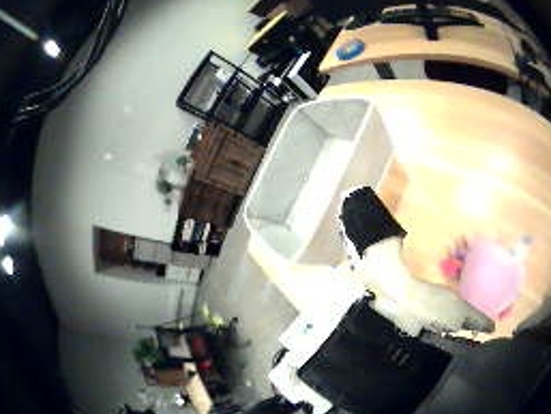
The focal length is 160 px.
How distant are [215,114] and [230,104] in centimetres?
27.8

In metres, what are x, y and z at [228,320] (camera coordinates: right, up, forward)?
(-0.726, -1.641, 2.023)

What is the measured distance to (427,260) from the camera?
217 mm

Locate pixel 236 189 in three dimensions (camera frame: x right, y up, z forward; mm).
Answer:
(-580, 256, 2411)

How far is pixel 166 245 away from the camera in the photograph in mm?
2369

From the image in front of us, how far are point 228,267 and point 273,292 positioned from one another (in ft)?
3.538

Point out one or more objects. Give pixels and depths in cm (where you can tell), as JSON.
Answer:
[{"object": "container", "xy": [307, 161], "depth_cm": 48.0}, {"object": "pink toy", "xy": [485, 279]}]

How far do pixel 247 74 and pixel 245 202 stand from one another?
1901 mm

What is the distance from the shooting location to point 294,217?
50.1 cm

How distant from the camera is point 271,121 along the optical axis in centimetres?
249.9

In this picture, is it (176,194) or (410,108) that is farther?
(176,194)

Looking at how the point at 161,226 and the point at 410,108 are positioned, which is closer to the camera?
the point at 410,108

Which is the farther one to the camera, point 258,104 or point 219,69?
point 258,104

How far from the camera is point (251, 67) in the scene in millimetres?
2154

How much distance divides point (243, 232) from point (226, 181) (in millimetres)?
770

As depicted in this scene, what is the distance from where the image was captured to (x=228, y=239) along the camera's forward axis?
2598 mm

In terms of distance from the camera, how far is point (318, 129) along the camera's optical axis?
44.8 cm

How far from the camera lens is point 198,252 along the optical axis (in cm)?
262.2
